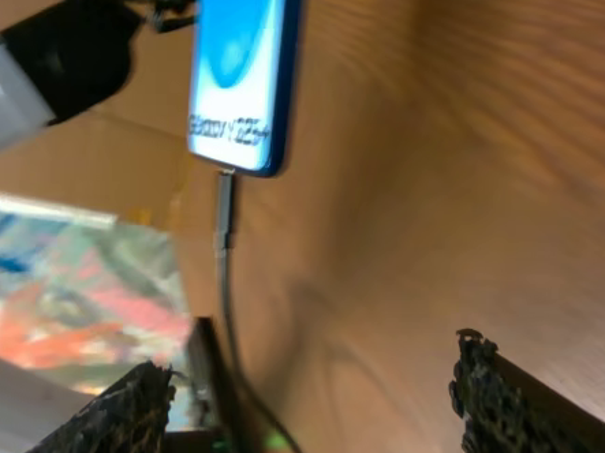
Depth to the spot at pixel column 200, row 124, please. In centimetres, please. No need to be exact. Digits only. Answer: 18
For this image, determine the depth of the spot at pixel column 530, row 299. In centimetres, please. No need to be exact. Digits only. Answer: 25
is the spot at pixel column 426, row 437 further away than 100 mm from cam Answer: Yes.
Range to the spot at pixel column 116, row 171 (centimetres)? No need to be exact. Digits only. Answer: 85
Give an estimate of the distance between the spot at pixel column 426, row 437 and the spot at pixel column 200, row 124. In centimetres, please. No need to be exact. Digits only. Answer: 25
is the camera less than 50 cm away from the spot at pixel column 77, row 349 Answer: No.
